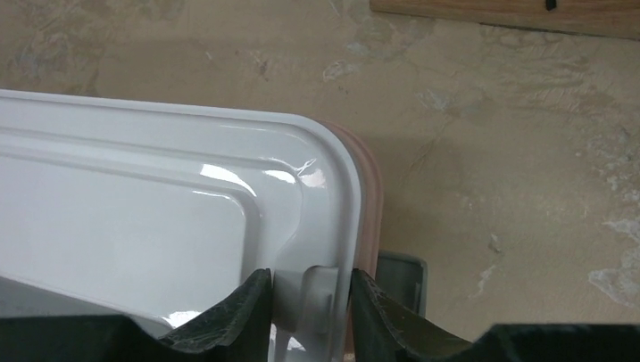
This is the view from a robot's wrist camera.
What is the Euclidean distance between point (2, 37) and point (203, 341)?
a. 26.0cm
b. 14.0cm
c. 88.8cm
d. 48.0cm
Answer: d
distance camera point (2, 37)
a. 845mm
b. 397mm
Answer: b
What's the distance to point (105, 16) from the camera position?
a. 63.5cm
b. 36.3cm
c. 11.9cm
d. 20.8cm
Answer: b
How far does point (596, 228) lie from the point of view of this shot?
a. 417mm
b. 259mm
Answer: b
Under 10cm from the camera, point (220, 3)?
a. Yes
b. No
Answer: b
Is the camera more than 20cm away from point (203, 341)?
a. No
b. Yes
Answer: a
